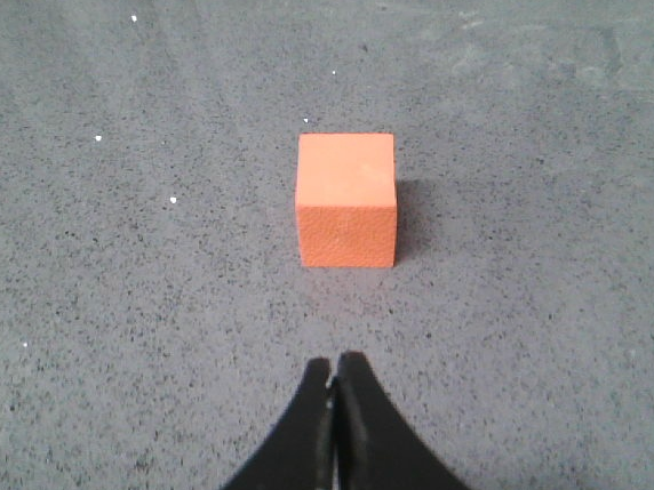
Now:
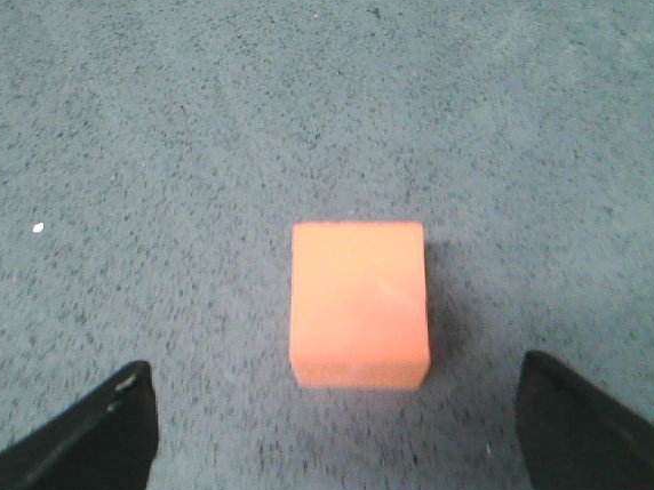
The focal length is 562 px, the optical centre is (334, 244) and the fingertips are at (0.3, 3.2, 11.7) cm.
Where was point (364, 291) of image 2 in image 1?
[349, 168]
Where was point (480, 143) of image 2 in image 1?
[442, 122]
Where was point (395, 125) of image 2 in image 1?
[378, 112]
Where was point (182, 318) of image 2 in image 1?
[212, 226]
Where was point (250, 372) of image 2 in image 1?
[264, 259]
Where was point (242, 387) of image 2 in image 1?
[257, 268]
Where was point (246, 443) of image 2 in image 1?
[259, 301]
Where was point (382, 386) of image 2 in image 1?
[366, 265]
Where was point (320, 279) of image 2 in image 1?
[318, 162]
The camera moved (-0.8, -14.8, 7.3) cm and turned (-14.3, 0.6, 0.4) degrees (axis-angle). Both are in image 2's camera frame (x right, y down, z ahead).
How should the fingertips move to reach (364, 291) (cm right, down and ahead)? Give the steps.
In image 1: (349, 168)
Lens distortion: small
With the camera's turn undone = (349, 168) rotated by (14.3, -0.6, -0.4) degrees = (343, 17)
Disparity in y = 17 - 291 = -274 px
Pixels from centre = 17 - 244 = -227 px
Depth = (focal length * move down - pixels from centre * move ahead) / disparity = (562 * (-14.8) - (-227) * 7.3) / (-274) = (-8317.6 - (-1657.1)) / (-274) = -6660.5 / (-274) = 24.3 cm
Right of the camera = (x - centre x) * depth / focal length = (364 - 334) * 24.3 / 562 = 1.3 cm
Down from the camera = (y - centre y) * depth / focal length = (291 - 244) * 24.3 / 562 = 2.0 cm
Offset = (right, down, depth) - fingertips = (1.3, 2.0, 24.3) - (0.3, 3.2, 11.7) = (1.0, -1.2, 12.6) cm
Would closing now pinch that exact spot? no
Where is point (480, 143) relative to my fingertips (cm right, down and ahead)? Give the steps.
In image 1: (442, 122)
Lens distortion: small
With the camera's turn undone = (442, 122) rotated by (14.3, -0.6, -0.4) degrees = (444, -37)
Disparity in y = -37 - 143 = -180 px
Pixels from centre = -37 - 244 = -281 px
Depth = (focal length * move down - pixels from centre * move ahead) / disparity = (562 * (-14.8) - (-281) * 7.3) / (-180) = (-8317.6 - (-2051.3)) / (-180) = -6266.3 / (-180) = 34.8 cm
Right of the camera = (x - centre x) * depth / focal length = (480 - 334) * 34.8 / 562 = 9.0 cm
Down from the camera = (y - centre y) * depth / focal length = (143 - 244) * 34.8 / 562 = -6.3 cm
Offset = (right, down, depth) - fingertips = (9.0, -6.3, 34.8) - (0.3, 3.2, 11.7) = (8.7, -9.5, 23.1) cm
Would closing now pinch that exact spot? no
